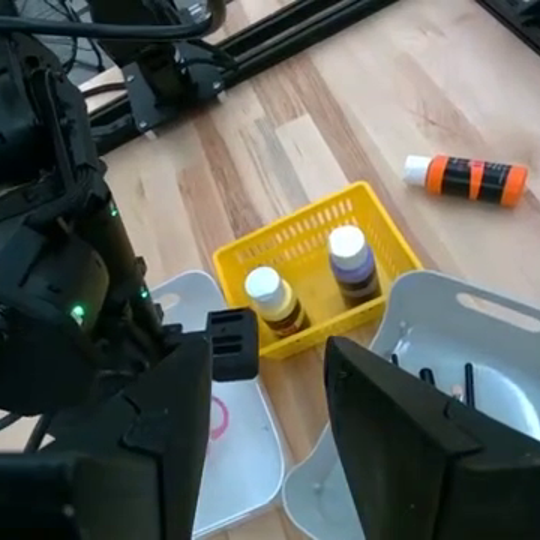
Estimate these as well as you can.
**Question:** Need to move the gripper toward the orange bottle — which way sideways should it go?
**Answer:** Right.

**Question:** which way sideways does the yellow basket at (285, 246) need to go in the picture to line up with the gripper?
**Answer:** Left.

